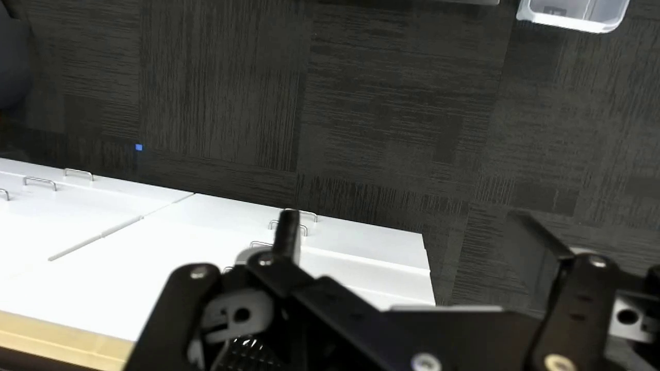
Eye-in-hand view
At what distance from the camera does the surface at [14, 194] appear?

111 centimetres

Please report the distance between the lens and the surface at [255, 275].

11 centimetres

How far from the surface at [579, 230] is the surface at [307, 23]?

113 centimetres

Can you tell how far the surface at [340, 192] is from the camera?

136 centimetres

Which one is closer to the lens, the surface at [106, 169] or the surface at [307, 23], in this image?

The surface at [307, 23]

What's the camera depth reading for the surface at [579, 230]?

126 centimetres

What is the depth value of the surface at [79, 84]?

144 centimetres

